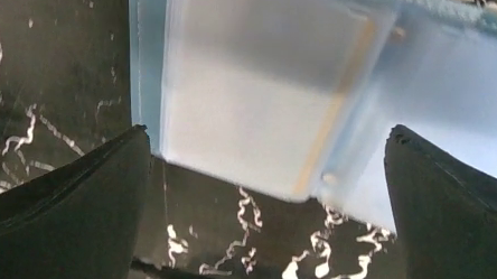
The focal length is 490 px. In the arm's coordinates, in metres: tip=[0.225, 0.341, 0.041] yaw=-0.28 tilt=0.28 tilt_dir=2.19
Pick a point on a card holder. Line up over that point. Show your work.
Card holder: pixel (297, 56)
Where the gripper would land: (278, 97)
Offset right in the picture: about 0.006 m
Offset up in the picture: about 0.016 m
Picture right, in the arm's axes = (cos(yaw), sin(yaw)) = (cos(-0.28), sin(-0.28)) = (0.961, -0.276)
Picture up, in the arm's axes = (-sin(yaw), cos(yaw)) = (0.276, 0.961)
Move = offset right * picture right + offset up * picture up = 0.006 * (0.961, -0.276) + 0.016 * (0.276, 0.961) = (0.010, 0.014) m
Goal = tip + move = (0.225, 0.341) + (0.010, 0.014) = (0.235, 0.355) m
Distance to move = sqrt(0.010^2 + 0.014^2) = 0.017 m
Lined up already (within 0.02 m)? 0.017 < 0.02, so yes
